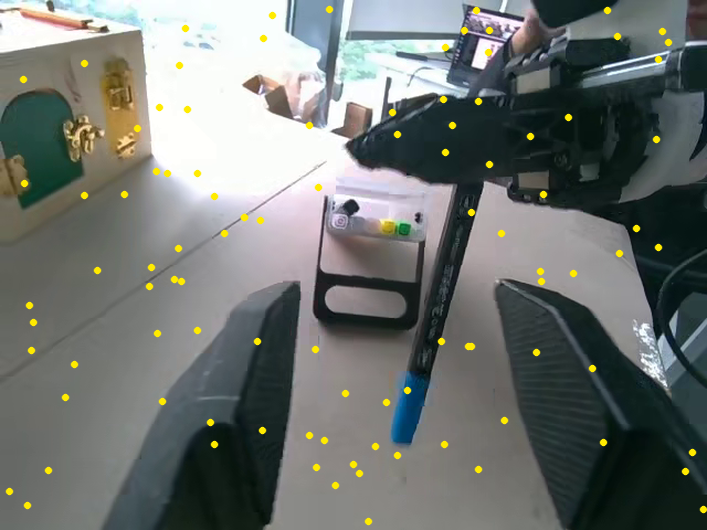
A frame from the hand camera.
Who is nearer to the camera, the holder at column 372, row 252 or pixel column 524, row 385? Pixel column 524, row 385.
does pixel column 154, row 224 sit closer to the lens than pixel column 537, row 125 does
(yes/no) No.
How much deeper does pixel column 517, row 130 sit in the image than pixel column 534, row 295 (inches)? Approximately 2.4 inches.
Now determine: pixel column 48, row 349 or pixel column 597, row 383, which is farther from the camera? Pixel column 48, row 349.
